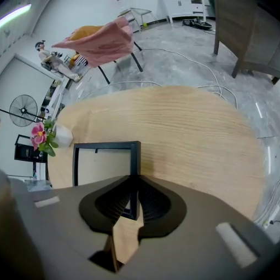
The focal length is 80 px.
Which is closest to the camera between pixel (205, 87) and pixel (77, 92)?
Pixel (205, 87)
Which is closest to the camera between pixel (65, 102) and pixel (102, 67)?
Pixel (102, 67)
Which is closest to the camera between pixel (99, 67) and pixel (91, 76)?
Pixel (99, 67)
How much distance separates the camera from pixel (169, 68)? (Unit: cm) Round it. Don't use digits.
Sixty-eight centimetres
